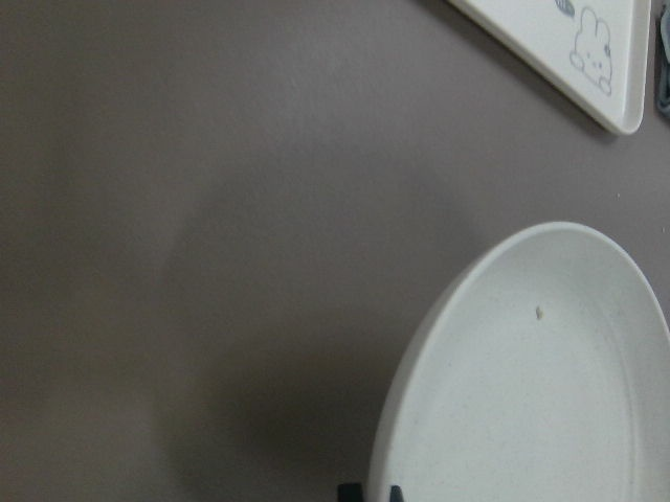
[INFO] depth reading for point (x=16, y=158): 167 millimetres
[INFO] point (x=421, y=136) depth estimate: 274 millimetres
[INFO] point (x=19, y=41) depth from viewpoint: 170 millimetres
